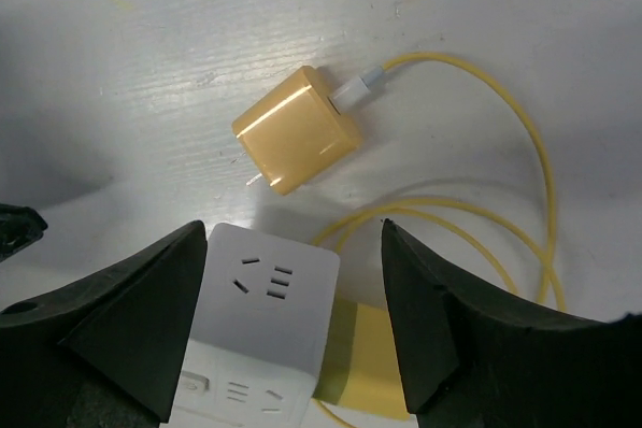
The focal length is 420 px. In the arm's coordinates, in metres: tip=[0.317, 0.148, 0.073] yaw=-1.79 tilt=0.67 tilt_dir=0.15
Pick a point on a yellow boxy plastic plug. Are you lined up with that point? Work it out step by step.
Yellow boxy plastic plug: pixel (294, 133)
Going straight down, the gripper lands at: (333, 184)
Error right in the image ≈ -0.011 m
Error up in the image ≈ 0.029 m
Image right, in the arm's axes = (cos(yaw), sin(yaw)) = (cos(-1.79), sin(-1.79)) = (-0.217, -0.976)
Image up, in the arm's axes = (-sin(yaw), cos(yaw)) = (0.976, -0.217)
Move = error right × image right + error up × image up = -0.011 × (-0.217, -0.976) + 0.029 × (0.976, -0.217) = (0.031, 0.004) m
Target = tip + move = (0.317, 0.148) + (0.031, 0.004) = (0.348, 0.152) m
Length of the move = √(0.031² + 0.004²) = 0.031 m
Lined up (within 0.02 m)? 0.031 ≥ 0.02, so no
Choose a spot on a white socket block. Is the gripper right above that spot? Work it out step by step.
White socket block: pixel (262, 311)
Going straight down, the gripper lands at: (333, 184)
Error right in the image ≈ -0.011 m
Error up in the image ≈ -0.032 m
Image right, in the arm's axes = (cos(yaw), sin(yaw)) = (cos(-1.79), sin(-1.79)) = (-0.217, -0.976)
Image up, in the arm's axes = (-sin(yaw), cos(yaw)) = (0.976, -0.217)
Move = error right × image right + error up × image up = -0.011 × (-0.217, -0.976) + (-0.032) × (0.976, -0.217) = (-0.029, 0.018) m
Target = tip + move = (0.317, 0.148) + (-0.029, 0.018) = (0.288, 0.166) m
Length of the move = √((-0.029)² + 0.018²) = 0.034 m
Lined up (within 0.02 m)? 0.034 ≥ 0.02, so no
